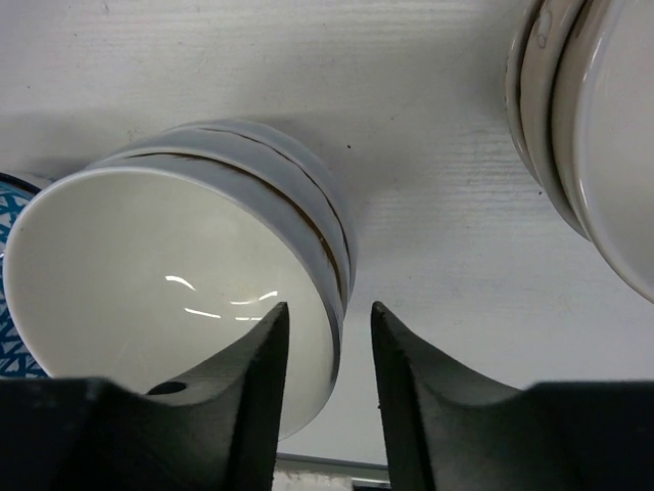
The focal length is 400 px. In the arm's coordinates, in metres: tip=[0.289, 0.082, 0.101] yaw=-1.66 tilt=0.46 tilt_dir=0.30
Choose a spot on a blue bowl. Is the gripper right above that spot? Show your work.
Blue bowl: pixel (16, 191)
Going straight down, the gripper lands at: (333, 295)
Gap right in the picture ~ -0.157 m
Gap up in the picture ~ 0.024 m
Picture right, in the arm's axes = (cos(yaw), sin(yaw)) = (cos(-1.66), sin(-1.66)) = (-0.089, -0.996)
Picture up, in the arm's axes = (-sin(yaw), cos(yaw)) = (0.996, -0.089)
Move = gap right * picture right + gap up * picture up = -0.157 * (-0.089, -0.996) + 0.024 * (0.996, -0.089) = (0.038, 0.154) m
Goal = tip + move = (0.289, 0.082) + (0.038, 0.154) = (0.327, 0.236) m
Length of the move = sqrt(0.038**2 + 0.154**2) = 0.159 m
Lined up (within 0.02 m)? 0.159 >= 0.02, so no
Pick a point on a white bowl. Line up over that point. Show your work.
White bowl: pixel (105, 312)
Going straight down, the gripper lands at: (333, 295)
Gap right in the picture ~ -0.097 m
Gap up in the picture ~ -0.017 m
Picture right, in the arm's axes = (cos(yaw), sin(yaw)) = (cos(-1.66), sin(-1.66)) = (-0.089, -0.996)
Picture up, in the arm's axes = (-sin(yaw), cos(yaw)) = (0.996, -0.089)
Move = gap right * picture right + gap up * picture up = -0.097 * (-0.089, -0.996) + (-0.017) * (0.996, -0.089) = (-0.008, 0.098) m
Goal = tip + move = (0.289, 0.082) + (-0.008, 0.098) = (0.281, 0.180) m
Length of the move = sqrt((-0.008)**2 + 0.098**2) = 0.098 m
Lined up before moving (within 0.02 m)? 0.098 >= 0.02, so no
